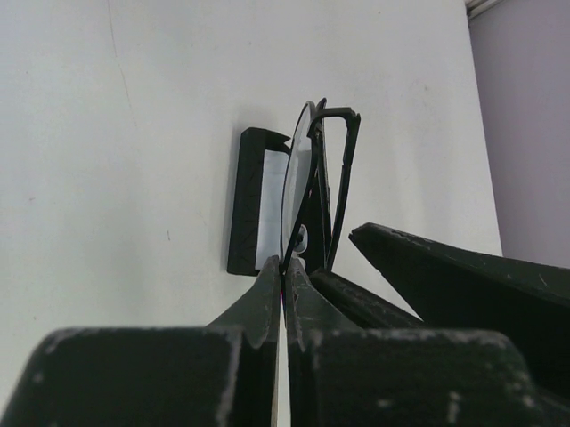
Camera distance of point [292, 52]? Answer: 45.7cm
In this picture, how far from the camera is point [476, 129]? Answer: 67.9cm
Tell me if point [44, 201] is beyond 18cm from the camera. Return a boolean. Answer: true
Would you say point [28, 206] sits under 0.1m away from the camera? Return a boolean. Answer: false
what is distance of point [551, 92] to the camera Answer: 65.3cm
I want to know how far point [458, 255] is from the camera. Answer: 12.3cm
